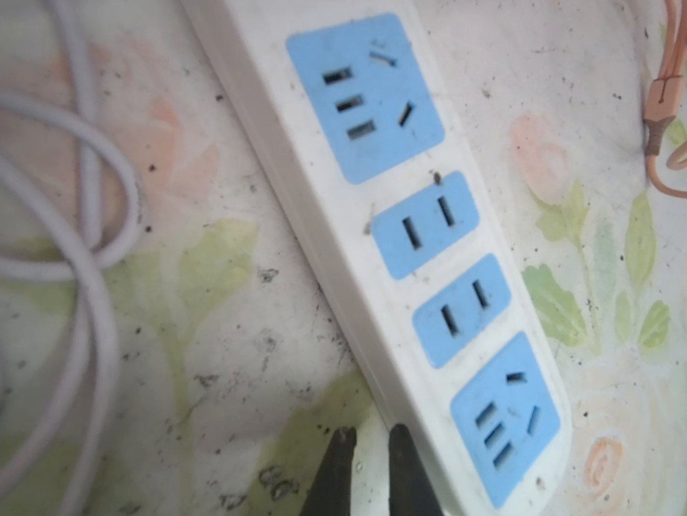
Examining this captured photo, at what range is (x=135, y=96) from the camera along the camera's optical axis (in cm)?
9.1

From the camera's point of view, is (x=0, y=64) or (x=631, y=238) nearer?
(x=0, y=64)

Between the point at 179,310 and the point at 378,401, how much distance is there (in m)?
0.060

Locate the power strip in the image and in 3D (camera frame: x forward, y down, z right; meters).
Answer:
(424,253), at (0.087, -0.001, 0.021)

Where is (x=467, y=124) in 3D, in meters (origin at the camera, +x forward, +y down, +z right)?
(0.134, -0.051, 0.050)

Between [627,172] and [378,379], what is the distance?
186mm

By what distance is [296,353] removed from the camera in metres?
0.103

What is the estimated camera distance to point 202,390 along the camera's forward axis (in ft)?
0.306

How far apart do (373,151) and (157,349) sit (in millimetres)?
70

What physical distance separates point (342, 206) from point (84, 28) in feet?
0.245

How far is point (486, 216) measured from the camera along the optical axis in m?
0.097

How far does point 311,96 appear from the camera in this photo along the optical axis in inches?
3.08

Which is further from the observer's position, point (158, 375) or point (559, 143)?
point (559, 143)

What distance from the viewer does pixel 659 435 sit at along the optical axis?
174 mm

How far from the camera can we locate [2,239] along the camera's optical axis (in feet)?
0.263

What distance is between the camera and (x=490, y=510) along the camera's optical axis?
0.090 meters

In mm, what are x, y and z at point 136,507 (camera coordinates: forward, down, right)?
(87, 55, -48)

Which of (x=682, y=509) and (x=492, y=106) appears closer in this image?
(x=492, y=106)
